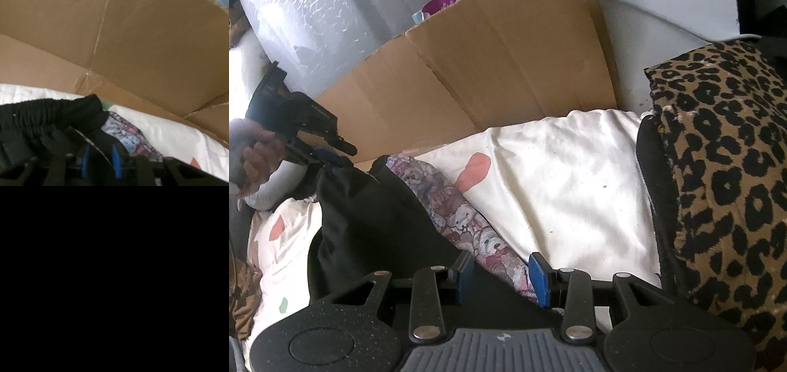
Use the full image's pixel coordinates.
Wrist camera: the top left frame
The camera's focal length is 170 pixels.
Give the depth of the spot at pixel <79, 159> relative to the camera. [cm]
10.2 cm
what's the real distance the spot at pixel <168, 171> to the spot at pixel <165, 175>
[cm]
0.3 cm
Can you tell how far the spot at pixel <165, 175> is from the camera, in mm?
86 mm
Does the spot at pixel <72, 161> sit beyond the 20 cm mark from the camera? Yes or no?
no
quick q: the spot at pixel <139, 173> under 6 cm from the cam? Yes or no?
no
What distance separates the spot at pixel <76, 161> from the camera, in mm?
99 mm
